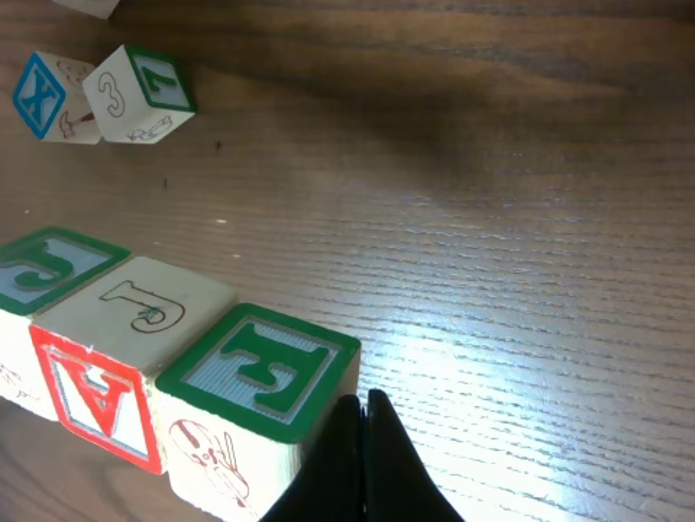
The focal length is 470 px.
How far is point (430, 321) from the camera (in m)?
0.19
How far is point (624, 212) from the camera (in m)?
0.15
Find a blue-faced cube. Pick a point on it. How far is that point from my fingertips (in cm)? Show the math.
Where the fingertips would meet: pixel (347, 431), depth ~ 9.5 cm
Blue-faced cube: pixel (49, 96), depth ~ 21.2 cm
Forward = object depth - fingertip depth = 21.2 - 9.5 = 11.7 cm
Right of the fingertips ~ -13.6 cm
Down from the fingertips ~ -10.9 cm
Straight-line distance = sqrt(forward**2 + right**2 + down**2) = sqrt(11.7**2 + (-13.6)**2 + (-10.9)**2) = 21.0 cm
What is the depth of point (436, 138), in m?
0.17
